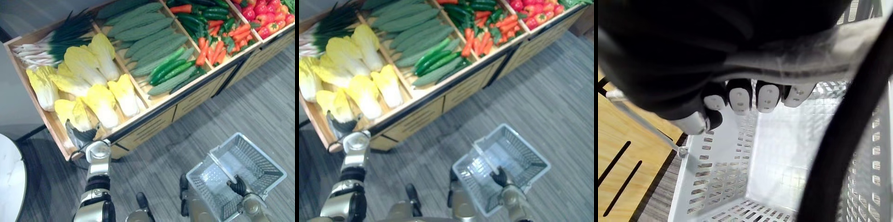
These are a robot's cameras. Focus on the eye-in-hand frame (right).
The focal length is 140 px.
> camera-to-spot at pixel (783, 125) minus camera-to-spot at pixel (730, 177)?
6.2 centimeters
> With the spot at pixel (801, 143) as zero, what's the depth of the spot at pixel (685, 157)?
-9.0 centimeters
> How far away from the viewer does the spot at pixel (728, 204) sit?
28.0 centimeters
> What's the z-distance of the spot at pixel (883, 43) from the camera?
4.1 centimeters
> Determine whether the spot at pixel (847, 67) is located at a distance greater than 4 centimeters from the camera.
yes
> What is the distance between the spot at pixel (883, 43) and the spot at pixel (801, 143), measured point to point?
29.7 centimeters
